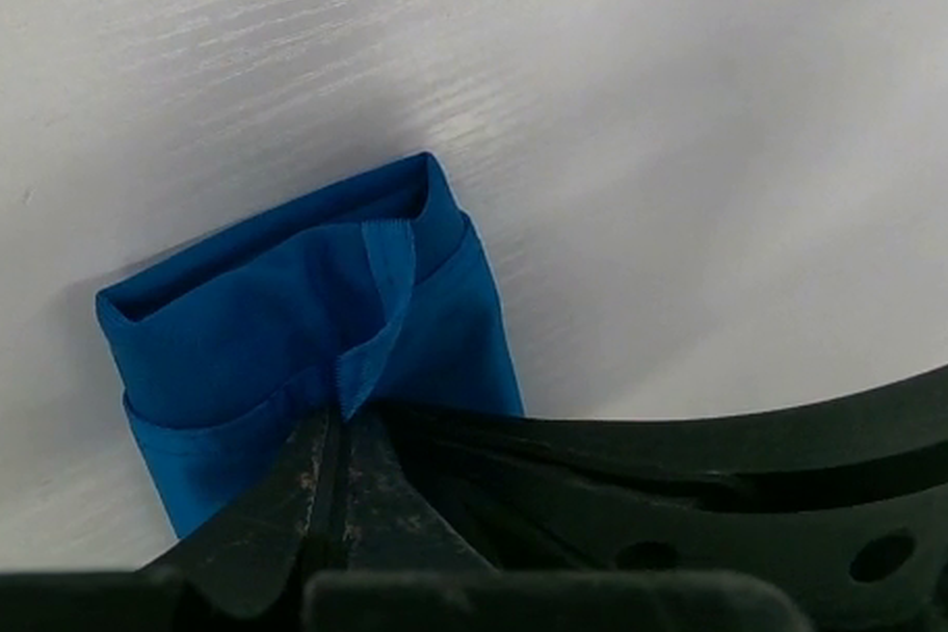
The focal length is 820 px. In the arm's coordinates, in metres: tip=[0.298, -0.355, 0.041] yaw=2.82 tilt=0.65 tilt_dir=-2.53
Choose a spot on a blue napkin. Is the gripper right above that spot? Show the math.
Blue napkin: pixel (350, 296)
Where the gripper would land: (325, 401)
Error right in the picture ≈ 0.006 m
Error up in the picture ≈ 0.019 m
Picture right, in the arm's axes = (cos(yaw), sin(yaw)) = (cos(2.82), sin(2.82)) = (-0.949, 0.316)
Picture up, in the arm's axes = (-sin(yaw), cos(yaw)) = (-0.316, -0.949)
Move = error right × picture right + error up × picture up = 0.006 × (-0.949, 0.316) + 0.019 × (-0.316, -0.949) = (-0.012, -0.016) m
New position = tip + move = (0.298, -0.355) + (-0.012, -0.016) = (0.286, -0.371) m
Distance to move = √((-0.012)² + (-0.016)²) = 0.02000 m
Lined up (within 0.02 m)? 0.02000 ≥ 0.02, so no
